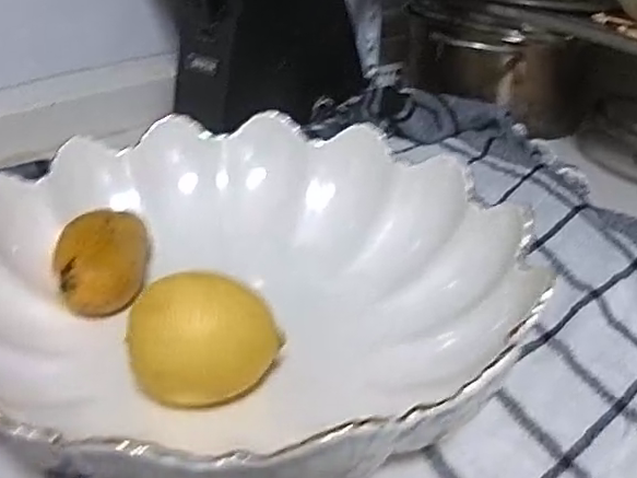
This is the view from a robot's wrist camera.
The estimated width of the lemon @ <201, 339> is 6 cm.
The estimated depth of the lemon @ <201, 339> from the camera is 26 cm.
